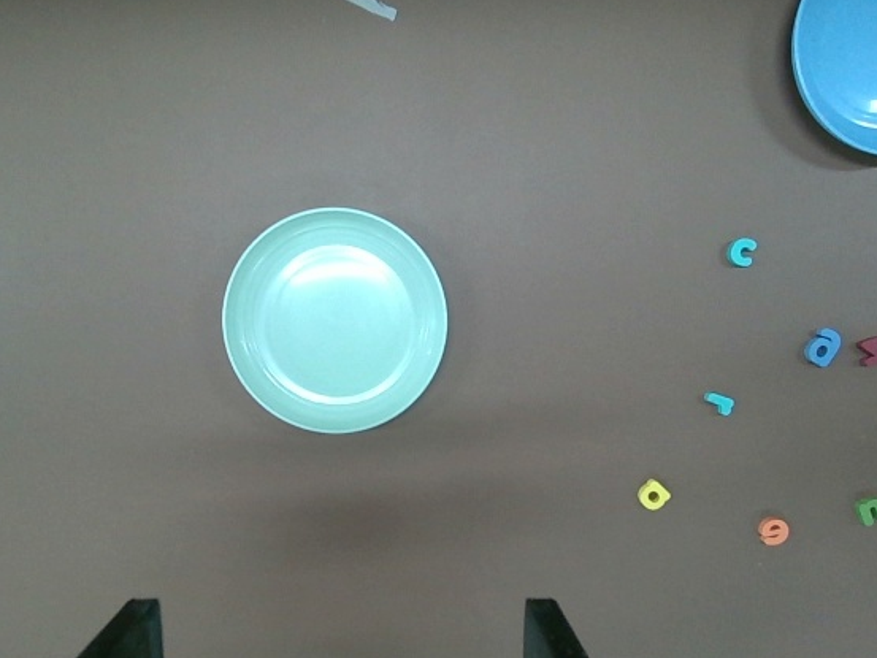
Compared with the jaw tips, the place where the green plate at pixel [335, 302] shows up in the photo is higher.
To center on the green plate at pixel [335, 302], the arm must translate left.
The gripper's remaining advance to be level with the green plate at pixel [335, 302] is 39.9 cm.
